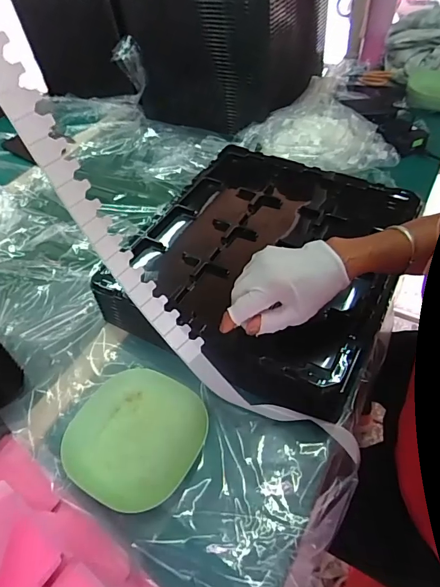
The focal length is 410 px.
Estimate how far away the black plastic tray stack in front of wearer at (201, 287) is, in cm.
60.1
